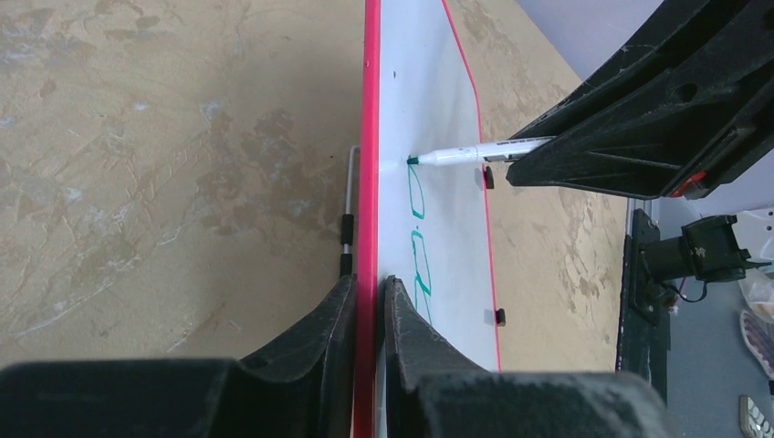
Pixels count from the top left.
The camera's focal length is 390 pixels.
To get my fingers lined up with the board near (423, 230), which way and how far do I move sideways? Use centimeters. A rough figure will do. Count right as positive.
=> 2
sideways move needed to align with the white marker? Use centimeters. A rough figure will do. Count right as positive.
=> 6
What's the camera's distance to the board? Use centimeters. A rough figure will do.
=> 20
